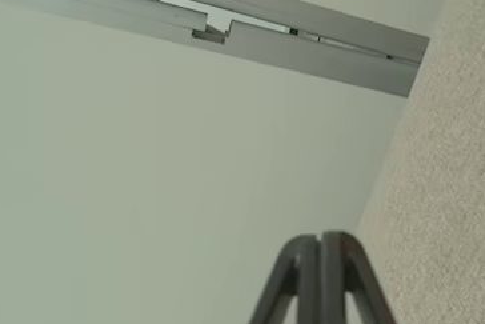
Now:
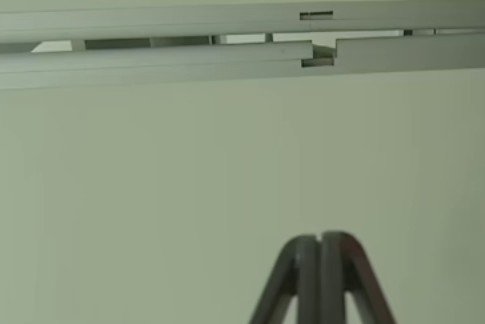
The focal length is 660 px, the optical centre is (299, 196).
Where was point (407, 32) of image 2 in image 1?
[293, 31]
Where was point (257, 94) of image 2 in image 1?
[139, 51]
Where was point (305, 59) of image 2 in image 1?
[197, 30]
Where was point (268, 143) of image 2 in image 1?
[138, 104]
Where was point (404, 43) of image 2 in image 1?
[293, 42]
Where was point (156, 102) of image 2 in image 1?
[29, 31]
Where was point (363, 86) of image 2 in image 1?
[245, 72]
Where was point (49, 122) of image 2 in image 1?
out of view
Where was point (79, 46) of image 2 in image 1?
out of view
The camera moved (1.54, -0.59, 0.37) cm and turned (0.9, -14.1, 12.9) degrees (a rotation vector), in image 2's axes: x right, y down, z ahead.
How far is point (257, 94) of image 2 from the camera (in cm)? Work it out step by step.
Same point in image 1: (139, 51)
Lens distortion: small
With the camera's turn undone = (139, 51) rotated by (-0.9, 14.1, -12.9) degrees = (277, 86)
Disparity in x = 277 - 257 = 20 px
Pixels from centre = 277 - 299 = -22 px
Depth = (focal length * move right - pixels from centre * move ahead) / disparity = (660 * 1.54 - (-22) * 0.37) / 20 = (1016.4 - (-8.14)) / 20 = 1024.54 / 20 = 51.2 cm
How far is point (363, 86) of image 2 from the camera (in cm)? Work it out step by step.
Same point in image 1: (245, 72)
Lens distortion: small
With the camera's turn undone = (245, 72) rotated by (-0.9, 14.1, -12.9) degrees = (382, 79)
Disparity in x = 382 - 363 = 19 px
Pixels from centre = 382 - 299 = 83 px
Depth = (focal length * move right - pixels from centre * move ahead) / disparity = (660 * 1.54 - 83 * 0.37) / 19 = (1016.4 - 30.71) / 19 = 985.69 / 19 = 51.9 cm
